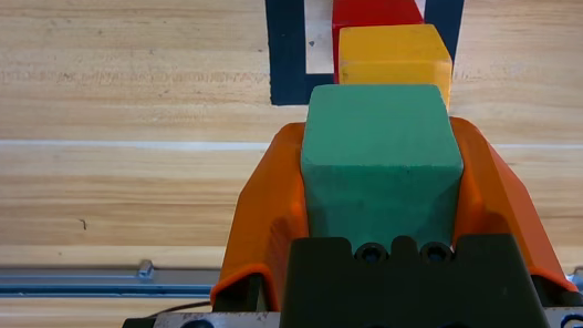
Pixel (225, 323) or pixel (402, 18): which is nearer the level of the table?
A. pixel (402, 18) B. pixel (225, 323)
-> A. pixel (402, 18)
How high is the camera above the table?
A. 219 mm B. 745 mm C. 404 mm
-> A. 219 mm
